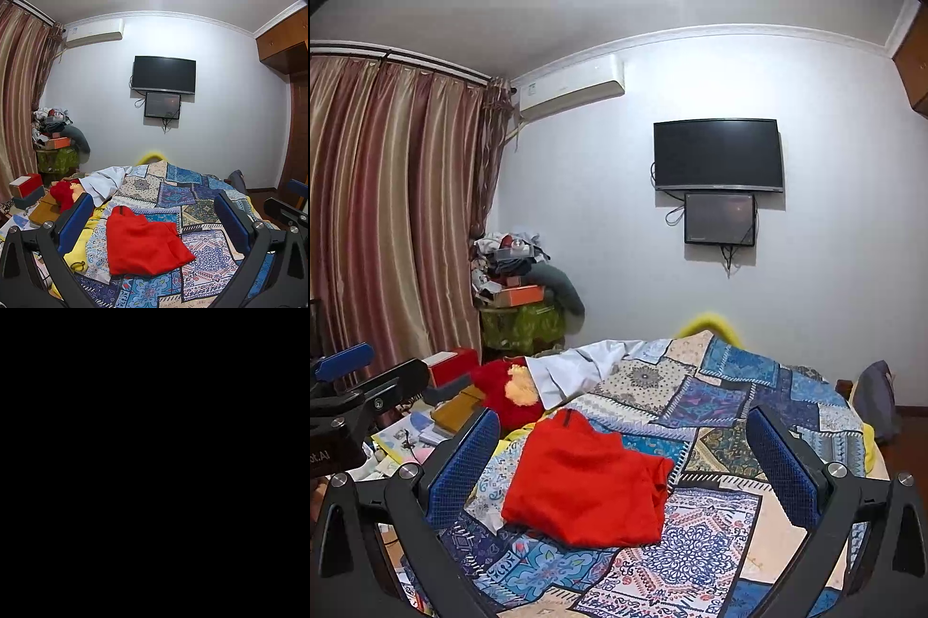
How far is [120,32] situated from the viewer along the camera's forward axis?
134.6cm

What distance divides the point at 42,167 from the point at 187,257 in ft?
5.85

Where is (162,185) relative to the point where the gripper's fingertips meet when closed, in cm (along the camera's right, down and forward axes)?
(5.8, 16.8, 78.4)

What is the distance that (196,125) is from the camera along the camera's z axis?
1.72m

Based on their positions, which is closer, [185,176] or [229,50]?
[185,176]

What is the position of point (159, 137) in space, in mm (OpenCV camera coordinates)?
(71, -201, 1774)

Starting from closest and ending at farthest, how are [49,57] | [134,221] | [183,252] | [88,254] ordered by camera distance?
[88,254]
[183,252]
[134,221]
[49,57]

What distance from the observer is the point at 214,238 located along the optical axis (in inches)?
17.59

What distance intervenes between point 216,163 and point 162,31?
1.95 meters

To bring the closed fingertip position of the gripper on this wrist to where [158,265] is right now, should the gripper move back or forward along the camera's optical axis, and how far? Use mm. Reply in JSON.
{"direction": "forward", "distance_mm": 216}

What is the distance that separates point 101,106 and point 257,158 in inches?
91.47

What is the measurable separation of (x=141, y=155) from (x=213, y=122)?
1.01 metres

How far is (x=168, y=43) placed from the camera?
4.831 feet

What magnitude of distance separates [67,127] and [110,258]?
1569 millimetres

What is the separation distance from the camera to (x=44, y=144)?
1.28 m

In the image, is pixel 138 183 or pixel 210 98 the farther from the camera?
pixel 210 98

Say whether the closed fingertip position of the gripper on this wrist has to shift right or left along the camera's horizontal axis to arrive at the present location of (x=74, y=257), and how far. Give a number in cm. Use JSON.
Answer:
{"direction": "left", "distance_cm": 23.4}

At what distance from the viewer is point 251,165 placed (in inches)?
71.68

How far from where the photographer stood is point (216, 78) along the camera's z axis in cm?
156.8

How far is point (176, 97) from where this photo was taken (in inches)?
62.40

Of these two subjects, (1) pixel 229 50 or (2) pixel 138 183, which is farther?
(1) pixel 229 50

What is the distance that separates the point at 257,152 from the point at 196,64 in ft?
4.96

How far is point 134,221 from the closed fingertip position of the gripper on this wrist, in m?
0.41

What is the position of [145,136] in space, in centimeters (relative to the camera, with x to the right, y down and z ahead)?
(-10.3, -21.1, 177.6)

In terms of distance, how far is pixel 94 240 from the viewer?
39.7 cm

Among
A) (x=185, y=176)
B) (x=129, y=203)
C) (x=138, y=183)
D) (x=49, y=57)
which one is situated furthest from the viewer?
(x=49, y=57)

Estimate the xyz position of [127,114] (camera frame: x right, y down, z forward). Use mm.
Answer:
(-320, -484, 1715)
